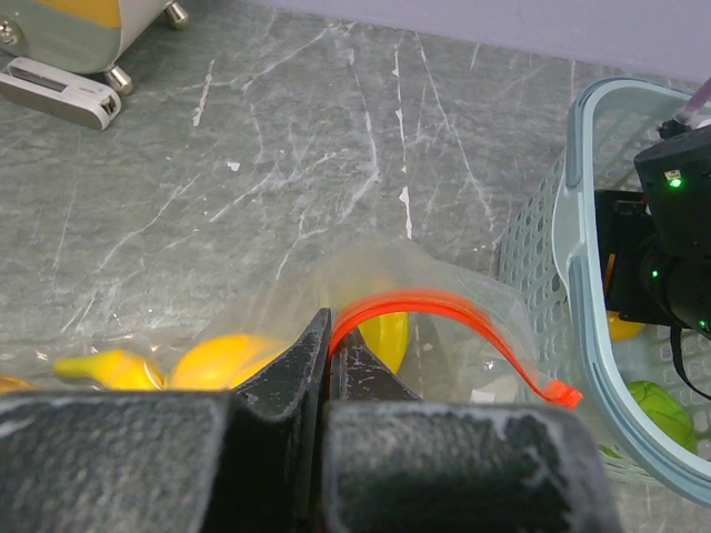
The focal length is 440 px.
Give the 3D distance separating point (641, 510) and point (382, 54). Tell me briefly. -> Straight-line distance, point (641, 510) to point (382, 54): 55.4 centimeters.
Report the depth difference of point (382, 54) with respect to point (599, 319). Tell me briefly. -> Point (382, 54) is more remote from the camera than point (599, 319) by 33.0 centimeters.
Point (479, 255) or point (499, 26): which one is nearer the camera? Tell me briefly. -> Comparing how far point (479, 255) and point (499, 26) are from the camera, the nearer is point (479, 255).
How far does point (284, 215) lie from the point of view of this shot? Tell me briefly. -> Relative to the camera, point (284, 215) sits at a depth of 42.0 centimeters.
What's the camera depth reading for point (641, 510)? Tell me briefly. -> Along the camera's viewing axis, point (641, 510) is 35.4 centimeters out.
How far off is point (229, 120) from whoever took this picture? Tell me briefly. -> From the lens, point (229, 120) is about 46.2 centimeters away.
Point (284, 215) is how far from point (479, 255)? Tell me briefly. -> The distance of point (479, 255) from point (284, 215) is about 19.8 centimeters.
